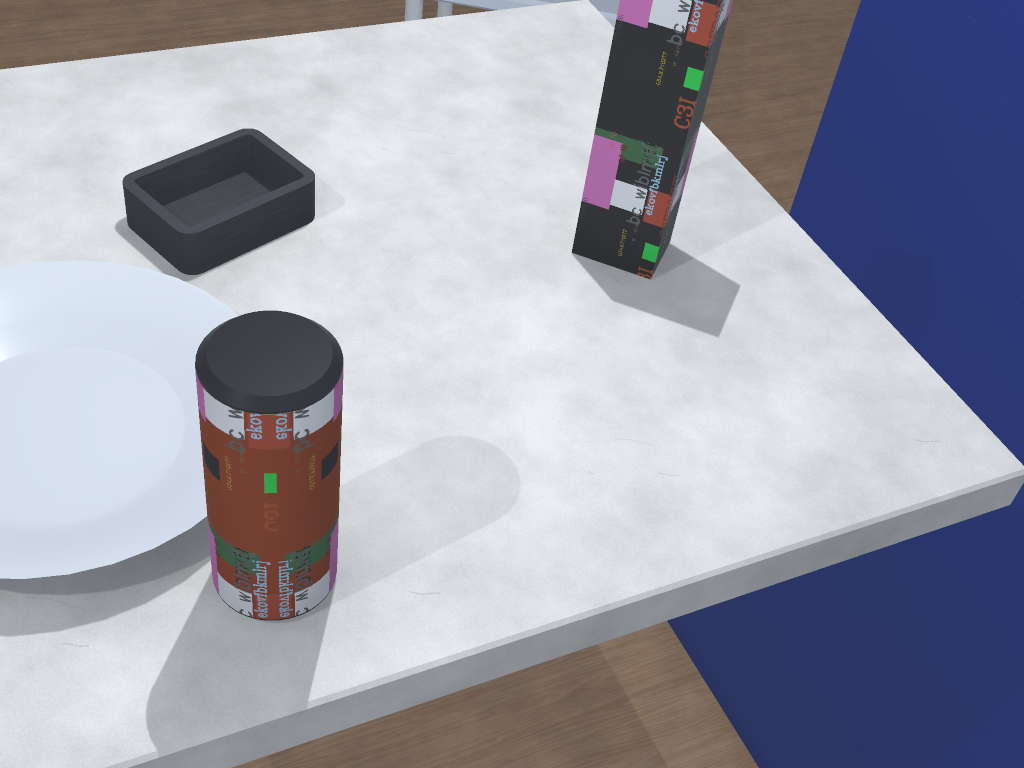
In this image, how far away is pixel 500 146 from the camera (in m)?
0.803

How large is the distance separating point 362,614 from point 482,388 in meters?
0.151

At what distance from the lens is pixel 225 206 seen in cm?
72.2

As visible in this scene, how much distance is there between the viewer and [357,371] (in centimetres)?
64.3

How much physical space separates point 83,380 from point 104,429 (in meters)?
0.035

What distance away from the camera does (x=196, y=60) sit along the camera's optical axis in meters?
0.832

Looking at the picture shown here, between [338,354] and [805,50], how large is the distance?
8.688 ft

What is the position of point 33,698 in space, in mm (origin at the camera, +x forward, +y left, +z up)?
(493, 188, -123)

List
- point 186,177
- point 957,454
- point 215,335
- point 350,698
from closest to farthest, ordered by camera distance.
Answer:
point 215,335
point 350,698
point 957,454
point 186,177

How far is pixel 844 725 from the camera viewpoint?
4.498 ft

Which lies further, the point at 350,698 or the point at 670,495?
the point at 670,495

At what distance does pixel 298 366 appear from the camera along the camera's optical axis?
45.1 cm

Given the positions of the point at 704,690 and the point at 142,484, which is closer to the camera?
the point at 142,484

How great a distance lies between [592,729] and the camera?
1577mm

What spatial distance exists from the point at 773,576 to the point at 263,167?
1.225 feet

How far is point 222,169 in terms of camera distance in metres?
0.733

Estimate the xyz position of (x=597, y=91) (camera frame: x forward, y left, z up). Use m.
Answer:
(0.864, -0.059, 0.201)

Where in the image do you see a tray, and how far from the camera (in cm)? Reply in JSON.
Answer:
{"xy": [214, 192], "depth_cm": 73.0}
